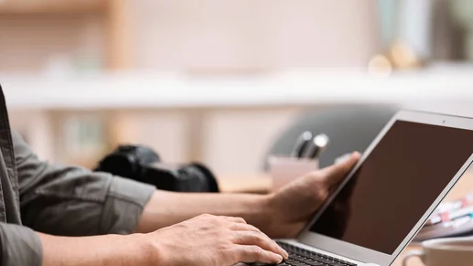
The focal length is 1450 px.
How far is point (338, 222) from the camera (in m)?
1.890
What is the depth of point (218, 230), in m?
1.720
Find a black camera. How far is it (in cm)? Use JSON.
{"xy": [157, 170], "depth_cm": 221.0}
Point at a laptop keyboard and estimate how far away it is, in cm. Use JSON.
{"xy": [302, 260], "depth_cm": 175.4}
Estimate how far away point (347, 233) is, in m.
1.844
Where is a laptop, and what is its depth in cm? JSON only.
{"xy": [378, 201], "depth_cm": 184.2}
